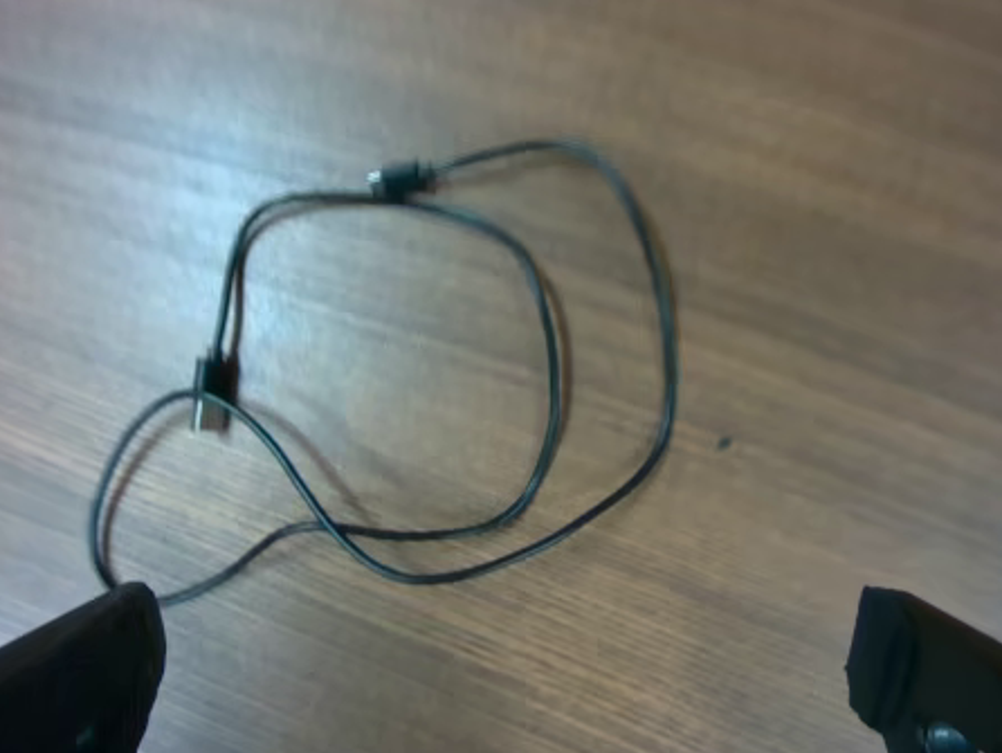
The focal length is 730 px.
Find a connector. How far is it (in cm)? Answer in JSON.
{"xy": [403, 178], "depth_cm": 28.8}
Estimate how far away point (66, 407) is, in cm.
29.6
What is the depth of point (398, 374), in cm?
28.5
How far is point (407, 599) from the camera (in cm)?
27.6
